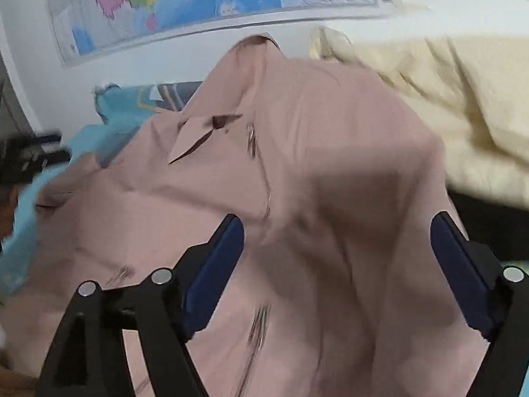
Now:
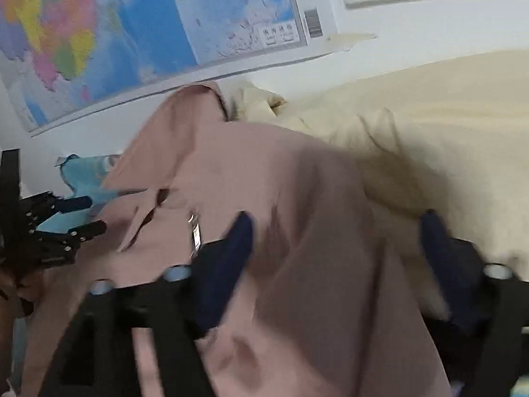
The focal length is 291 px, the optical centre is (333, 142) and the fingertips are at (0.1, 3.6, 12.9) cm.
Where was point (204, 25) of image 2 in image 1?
out of view
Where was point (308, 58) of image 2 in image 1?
[376, 16]
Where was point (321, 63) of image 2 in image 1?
[385, 22]
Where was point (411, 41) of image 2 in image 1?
[453, 17]
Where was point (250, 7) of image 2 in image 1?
out of view
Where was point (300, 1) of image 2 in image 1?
out of view
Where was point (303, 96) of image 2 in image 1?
[369, 44]
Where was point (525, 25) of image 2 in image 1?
out of view
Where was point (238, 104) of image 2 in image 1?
[312, 43]
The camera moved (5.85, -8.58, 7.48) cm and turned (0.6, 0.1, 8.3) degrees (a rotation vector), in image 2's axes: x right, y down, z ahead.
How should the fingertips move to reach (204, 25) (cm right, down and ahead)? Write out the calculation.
Match in image 1: out of view, so can't triangulate
Depth by eye ≈ 28.3 cm
Right of the camera ≈ -14.4 cm
Down from the camera ≈ -13.1 cm
Offset = (right, down, depth) - fingertips = (-14.4, -13.1, 28.3) - (0.1, 3.6, 12.9) = (-14.5, -16.7, 15.4) cm
Between the fingers? no
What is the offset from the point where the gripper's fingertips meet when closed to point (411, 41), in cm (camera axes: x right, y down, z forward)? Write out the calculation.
Match in image 1: (453, 17)
Lens distortion: too large to triangulate
Depth by eye ≈ 26.3 cm
Right of the camera ≈ 7.5 cm
Down from the camera ≈ -9.8 cm
Offset = (right, down, depth) - fingertips = (7.5, -9.8, 26.3) - (0.1, 3.6, 12.9) = (7.4, -13.4, 13.4) cm
Between the fingers? no
